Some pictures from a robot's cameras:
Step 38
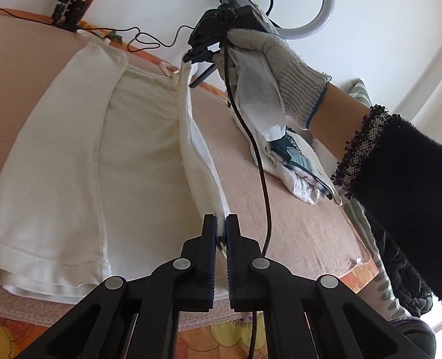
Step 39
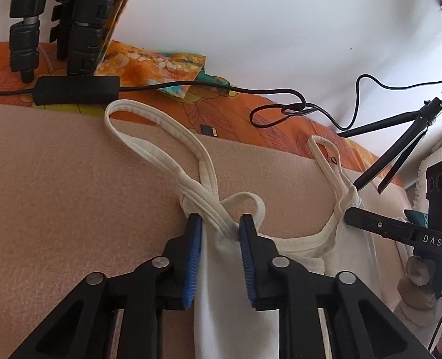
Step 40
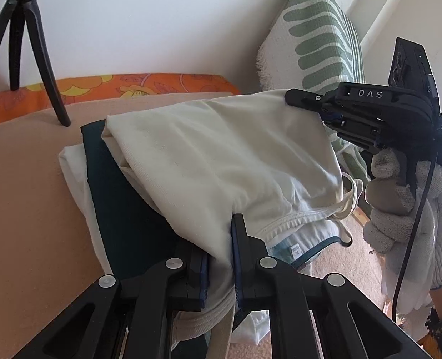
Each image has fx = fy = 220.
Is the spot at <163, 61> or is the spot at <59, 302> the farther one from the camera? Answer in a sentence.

When the spot at <163, 61> and the spot at <59, 302> are compared by camera distance, the farther is the spot at <163, 61>.

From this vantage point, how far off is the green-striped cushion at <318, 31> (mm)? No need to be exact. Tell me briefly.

The green-striped cushion at <318, 31> sits 402mm from the camera.

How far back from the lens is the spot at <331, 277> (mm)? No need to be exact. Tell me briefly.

The camera depth at the spot at <331, 277> is 66mm.

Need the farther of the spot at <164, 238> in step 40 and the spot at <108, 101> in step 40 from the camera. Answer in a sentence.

Between the spot at <164, 238> in step 40 and the spot at <108, 101> in step 40, the more distant from the lens is the spot at <108, 101> in step 40.

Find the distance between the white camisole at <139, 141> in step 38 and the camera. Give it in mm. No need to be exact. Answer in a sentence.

The camera depth at the white camisole at <139, 141> in step 38 is 233mm.

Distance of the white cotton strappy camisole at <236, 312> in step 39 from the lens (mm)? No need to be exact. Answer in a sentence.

Along the camera's viewing axis, the white cotton strappy camisole at <236, 312> in step 39 is 116mm out.

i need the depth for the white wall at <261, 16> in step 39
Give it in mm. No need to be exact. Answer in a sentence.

The camera's distance to the white wall at <261, 16> in step 39 comes out to 168mm.

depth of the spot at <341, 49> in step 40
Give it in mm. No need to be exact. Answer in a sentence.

The range from the camera to the spot at <341, 49> in step 40 is 410mm.

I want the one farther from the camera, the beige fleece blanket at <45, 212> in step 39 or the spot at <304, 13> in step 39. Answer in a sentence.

Between the beige fleece blanket at <45, 212> in step 39 and the spot at <304, 13> in step 39, the one lying at greater depth is the spot at <304, 13> in step 39.

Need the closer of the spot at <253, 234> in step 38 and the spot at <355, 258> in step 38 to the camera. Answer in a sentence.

Between the spot at <355, 258> in step 38 and the spot at <253, 234> in step 38, the nearer to the camera turns out to be the spot at <253, 234> in step 38.

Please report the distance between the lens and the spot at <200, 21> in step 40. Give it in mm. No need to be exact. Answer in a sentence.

From where the picture was taken, the spot at <200, 21> in step 40 is about 351mm away.

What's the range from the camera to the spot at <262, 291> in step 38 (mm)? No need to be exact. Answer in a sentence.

The spot at <262, 291> in step 38 is at a depth of 68mm.

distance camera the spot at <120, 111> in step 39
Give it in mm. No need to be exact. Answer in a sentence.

The z-distance from the camera to the spot at <120, 111> in step 39 is 141mm.

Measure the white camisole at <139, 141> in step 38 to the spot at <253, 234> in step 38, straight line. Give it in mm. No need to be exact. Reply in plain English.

Straight-line distance, the white camisole at <139, 141> in step 38 to the spot at <253, 234> in step 38: 171mm.

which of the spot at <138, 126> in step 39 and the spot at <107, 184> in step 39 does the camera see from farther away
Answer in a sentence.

Seen from the camera, of the spot at <138, 126> in step 39 and the spot at <107, 184> in step 39 the further one is the spot at <138, 126> in step 39.

